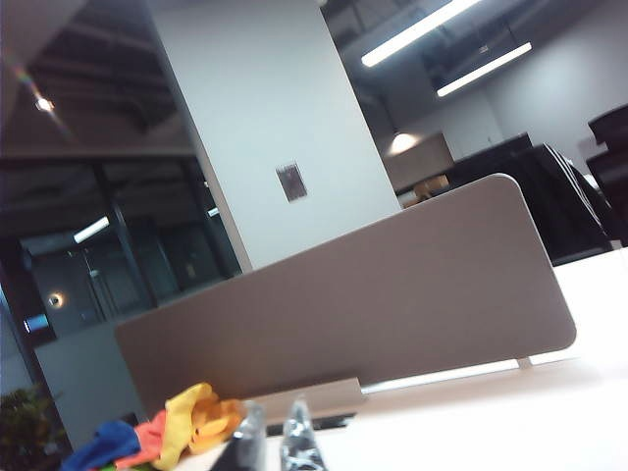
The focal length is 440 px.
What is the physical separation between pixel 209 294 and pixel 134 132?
3461mm

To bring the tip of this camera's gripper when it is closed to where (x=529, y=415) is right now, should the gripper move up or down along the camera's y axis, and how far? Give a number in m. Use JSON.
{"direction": "down", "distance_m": 0.226}

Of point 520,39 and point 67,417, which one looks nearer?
point 67,417

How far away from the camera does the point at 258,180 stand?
8.498 ft

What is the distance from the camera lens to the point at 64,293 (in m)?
3.717

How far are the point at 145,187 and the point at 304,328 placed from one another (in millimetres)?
3789

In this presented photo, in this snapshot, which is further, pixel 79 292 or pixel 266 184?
pixel 79 292

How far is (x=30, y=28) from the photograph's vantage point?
275.0cm

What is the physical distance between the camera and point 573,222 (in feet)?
8.195

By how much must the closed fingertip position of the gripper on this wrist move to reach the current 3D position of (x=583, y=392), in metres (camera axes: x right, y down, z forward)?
(0.392, 0.194, 0.555)

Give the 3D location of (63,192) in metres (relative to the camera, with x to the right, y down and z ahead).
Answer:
(-2.261, -0.365, 3.957)

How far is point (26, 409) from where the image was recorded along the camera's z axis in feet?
3.231

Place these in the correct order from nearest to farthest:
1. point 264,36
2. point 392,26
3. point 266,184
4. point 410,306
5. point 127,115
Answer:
point 410,306 < point 266,184 < point 264,36 < point 127,115 < point 392,26

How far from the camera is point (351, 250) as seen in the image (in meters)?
0.918

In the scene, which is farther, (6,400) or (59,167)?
(59,167)

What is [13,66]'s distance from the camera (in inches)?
116.75

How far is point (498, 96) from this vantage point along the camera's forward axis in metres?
5.309

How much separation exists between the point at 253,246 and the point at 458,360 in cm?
177.2

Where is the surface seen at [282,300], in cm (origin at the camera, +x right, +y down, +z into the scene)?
(-8.7, 15.4, 102.7)

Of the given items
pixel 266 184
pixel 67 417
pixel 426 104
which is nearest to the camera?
pixel 266 184

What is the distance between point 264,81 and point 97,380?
257.8 centimetres

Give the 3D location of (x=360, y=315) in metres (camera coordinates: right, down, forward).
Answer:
(0.086, 0.171, 0.939)

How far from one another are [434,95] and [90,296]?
4.514m

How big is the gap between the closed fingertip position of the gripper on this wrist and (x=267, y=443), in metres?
0.935

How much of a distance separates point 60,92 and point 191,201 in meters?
1.485

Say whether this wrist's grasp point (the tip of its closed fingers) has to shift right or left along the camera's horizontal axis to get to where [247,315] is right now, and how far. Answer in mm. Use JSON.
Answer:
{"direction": "left", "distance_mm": 166}

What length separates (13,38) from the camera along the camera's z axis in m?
2.752
